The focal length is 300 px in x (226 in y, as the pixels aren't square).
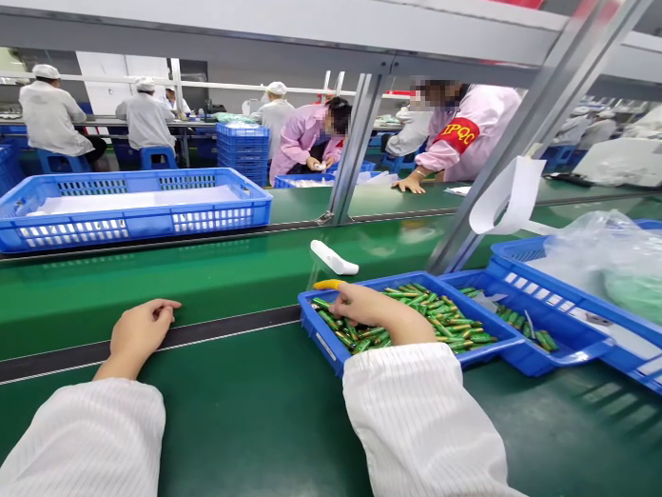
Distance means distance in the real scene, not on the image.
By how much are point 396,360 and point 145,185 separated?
97.0 centimetres

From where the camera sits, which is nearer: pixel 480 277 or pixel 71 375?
pixel 71 375

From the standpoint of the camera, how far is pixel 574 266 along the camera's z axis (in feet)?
2.311

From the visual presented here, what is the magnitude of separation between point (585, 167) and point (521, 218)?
223.9 centimetres

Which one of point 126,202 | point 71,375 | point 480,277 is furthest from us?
point 126,202

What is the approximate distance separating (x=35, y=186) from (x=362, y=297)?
0.943 meters

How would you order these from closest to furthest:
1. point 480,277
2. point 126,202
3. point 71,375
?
point 71,375, point 480,277, point 126,202

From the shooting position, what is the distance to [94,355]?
0.343 metres

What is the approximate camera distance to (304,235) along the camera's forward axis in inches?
34.19

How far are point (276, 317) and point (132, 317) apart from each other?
0.685 ft

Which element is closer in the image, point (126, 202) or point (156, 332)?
point (156, 332)

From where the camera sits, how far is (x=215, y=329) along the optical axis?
1.378 feet

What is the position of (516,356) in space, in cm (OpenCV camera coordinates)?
(24.0, 19.2, 47.5)

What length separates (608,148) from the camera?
205.7 centimetres

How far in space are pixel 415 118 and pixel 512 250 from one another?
459.6 cm

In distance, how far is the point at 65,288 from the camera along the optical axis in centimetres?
47.6

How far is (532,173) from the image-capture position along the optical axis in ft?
1.465

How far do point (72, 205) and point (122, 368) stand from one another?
74.3 centimetres

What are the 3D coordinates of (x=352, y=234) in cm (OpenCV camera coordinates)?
(10.1, -10.3, 174.0)

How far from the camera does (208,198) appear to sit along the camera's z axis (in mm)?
972

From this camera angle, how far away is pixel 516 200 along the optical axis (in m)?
0.443

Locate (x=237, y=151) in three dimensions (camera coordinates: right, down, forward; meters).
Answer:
(-0.935, -1.287, 2.794)

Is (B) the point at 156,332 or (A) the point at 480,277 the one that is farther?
(A) the point at 480,277
